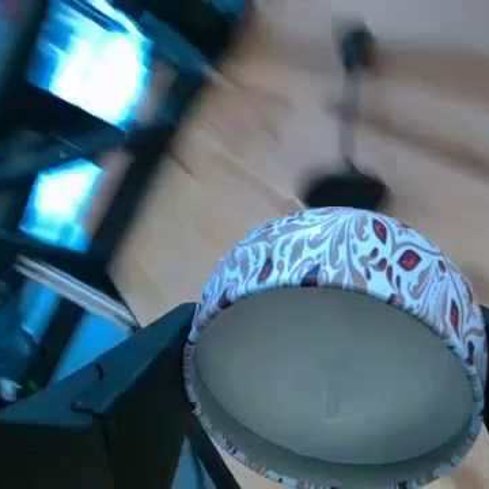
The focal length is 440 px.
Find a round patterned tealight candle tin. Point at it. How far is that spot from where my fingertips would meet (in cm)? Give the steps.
Where the fingertips would meet: at (339, 321), depth ≈ 10.9 cm
Round patterned tealight candle tin: at (337, 353), depth ≈ 9.8 cm
Ahead = object depth − fingertip depth = 9.8 − 10.9 = -1.1 cm
Right of the fingertips ≈ -0.2 cm
Down from the fingertips ≈ 0.5 cm
Total distance = √(ahead² + right² + down²) = √((-1.1)² + (-0.2)² + 0.5²) = 1.2 cm
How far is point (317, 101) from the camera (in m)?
0.44
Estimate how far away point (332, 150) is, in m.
0.41
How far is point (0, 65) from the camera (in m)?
0.80
